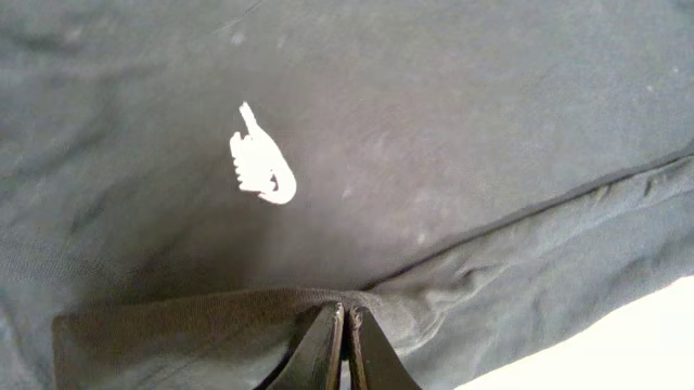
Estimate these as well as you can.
- depth of the point at (196, 36): 166 mm.
- true distance the point at (196, 36) to the point at (491, 54): 167 mm.
- shallower of the point at (467, 296) and the point at (77, 262): The point at (77, 262).
